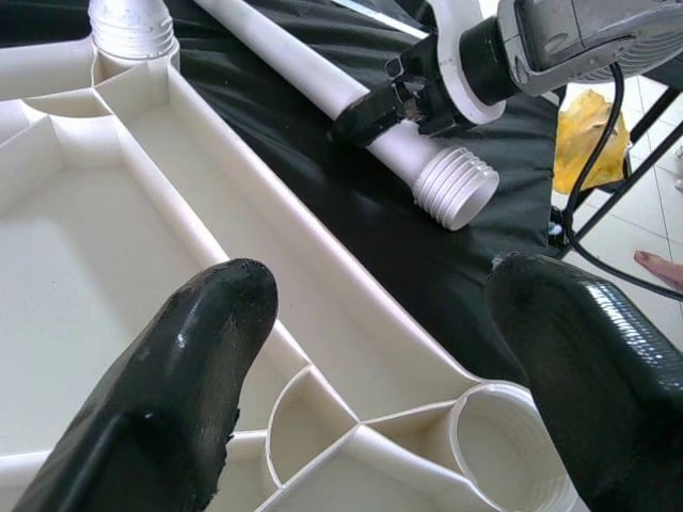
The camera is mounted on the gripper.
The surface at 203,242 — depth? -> Estimated at 227 millimeters.
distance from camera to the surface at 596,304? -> Depth: 68 millimeters.
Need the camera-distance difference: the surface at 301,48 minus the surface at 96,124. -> Something like 92 millimeters.
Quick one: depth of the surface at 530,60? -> It's 232 millimeters away.
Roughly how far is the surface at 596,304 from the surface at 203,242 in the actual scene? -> Looks like 196 millimeters.
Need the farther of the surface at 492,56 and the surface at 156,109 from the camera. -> I'd go with the surface at 156,109.
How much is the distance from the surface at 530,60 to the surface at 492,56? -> It's about 22 millimeters.
